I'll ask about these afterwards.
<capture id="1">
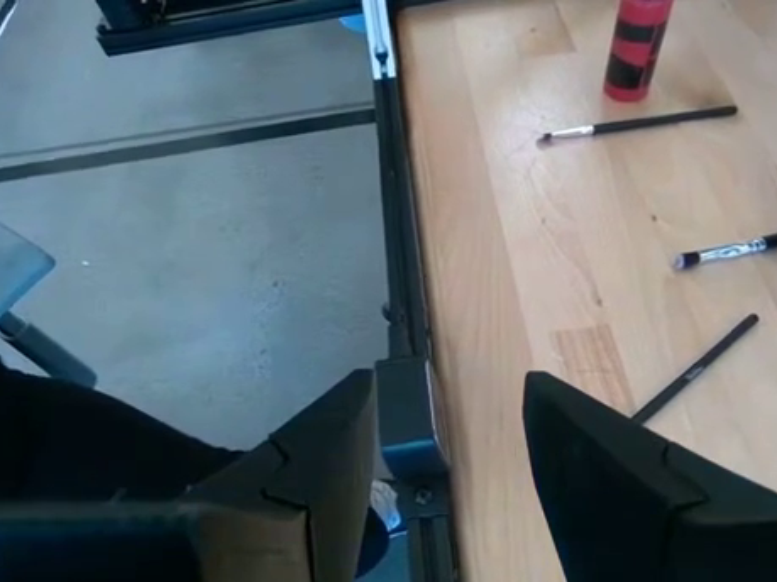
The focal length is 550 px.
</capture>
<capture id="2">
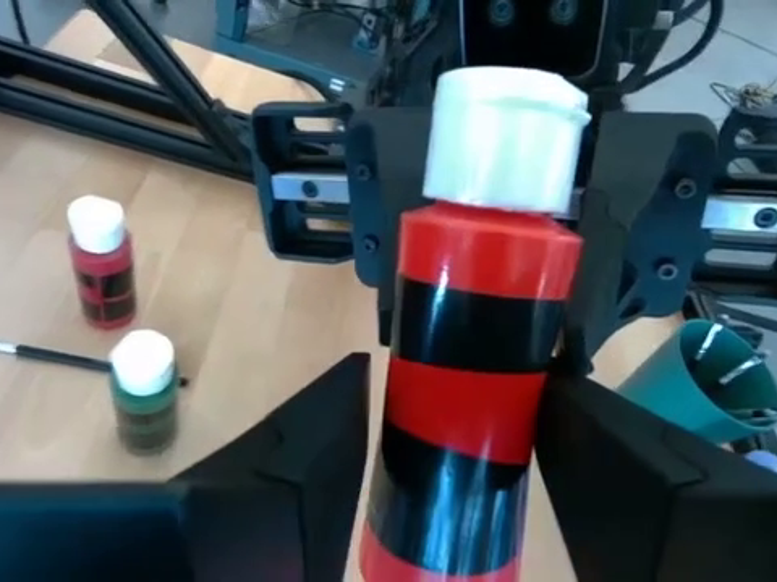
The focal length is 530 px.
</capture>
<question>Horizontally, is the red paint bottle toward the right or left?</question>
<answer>left</answer>
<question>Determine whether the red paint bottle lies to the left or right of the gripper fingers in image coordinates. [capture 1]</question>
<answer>right</answer>
